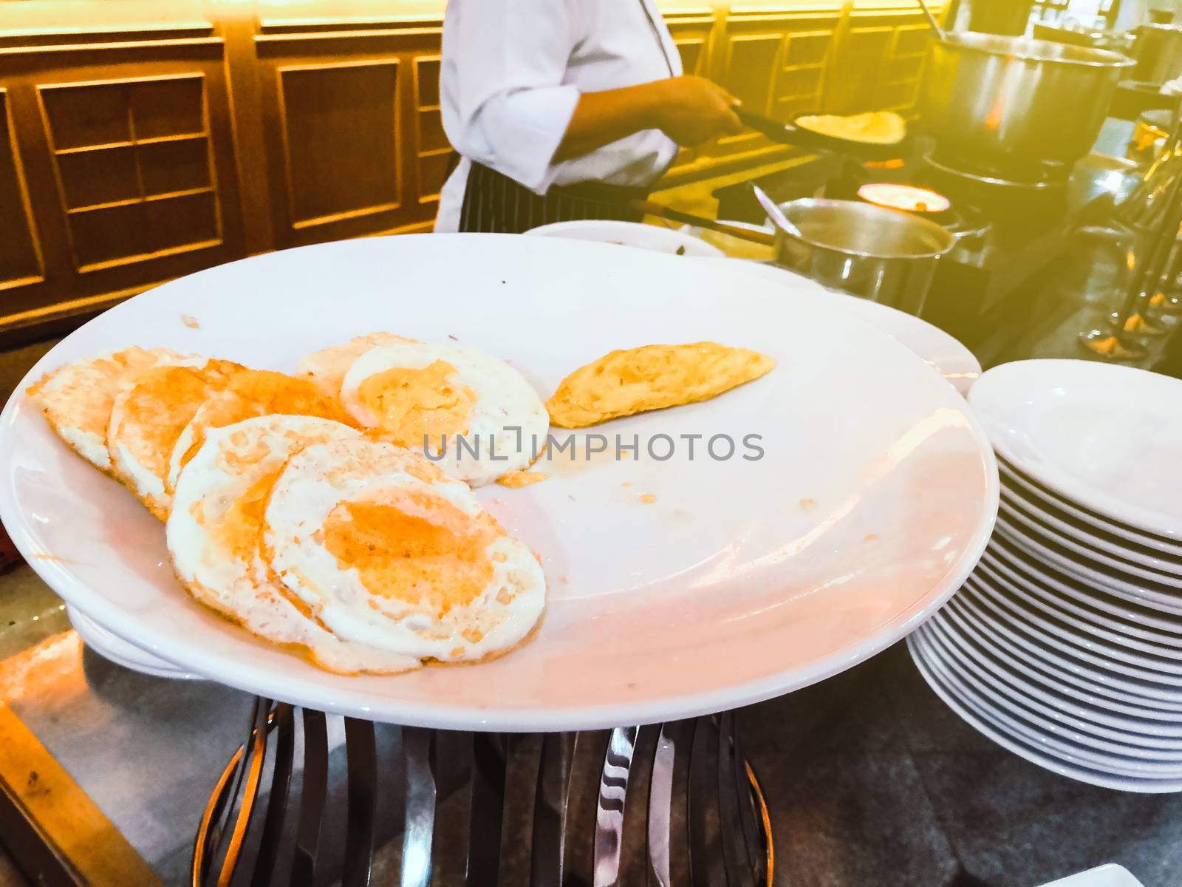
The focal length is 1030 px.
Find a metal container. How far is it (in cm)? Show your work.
Pixel: (1016, 100)
Edge pixels: (921, 104), (1112, 92)
Span in the image = √((1112 − 921)² + (104 − 92)²) = 191 px
Physical span ≈ 29.9 cm
Distance = focal length × physical span ÷ span in the image = 1030 × 29.9 ÷ 191 = 161.2 cm
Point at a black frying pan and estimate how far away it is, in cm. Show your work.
Pixel: (819, 139)
Edge pixels: (739, 118), (903, 155)
Span in the image = √((903 − 739)² + (155 − 118)²) = 168 px
Physical span ≈ 22.6 cm
Distance = focal length × physical span ÷ span in the image = 1030 × 22.6 ÷ 168 = 138.6 cm
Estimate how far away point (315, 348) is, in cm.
86.3
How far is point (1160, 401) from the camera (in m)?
0.95
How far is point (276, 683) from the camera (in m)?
0.61
